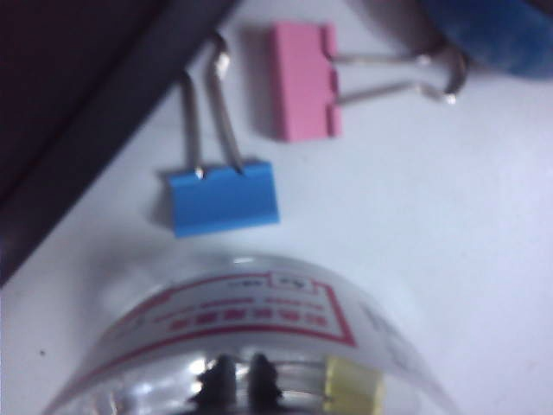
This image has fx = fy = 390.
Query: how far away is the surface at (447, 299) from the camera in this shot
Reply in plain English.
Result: The surface at (447, 299) sits about 105mm away.
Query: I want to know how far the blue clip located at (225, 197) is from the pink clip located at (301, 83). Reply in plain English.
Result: 31mm or so.
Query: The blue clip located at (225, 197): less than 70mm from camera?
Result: No.
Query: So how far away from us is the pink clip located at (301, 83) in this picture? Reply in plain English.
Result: Depth: 86mm.
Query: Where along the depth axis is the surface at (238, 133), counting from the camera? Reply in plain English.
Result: It's roughly 94mm from the lens.
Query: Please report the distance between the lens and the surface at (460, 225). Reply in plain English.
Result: Close to 101mm.
